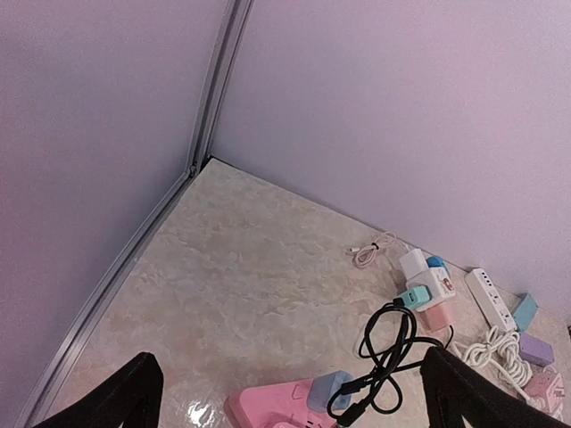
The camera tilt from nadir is 48°.
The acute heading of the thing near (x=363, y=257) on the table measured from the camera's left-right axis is 30°.
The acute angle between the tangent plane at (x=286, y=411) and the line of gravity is 79°.
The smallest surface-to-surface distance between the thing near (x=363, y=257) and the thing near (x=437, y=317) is 124 millimetres.
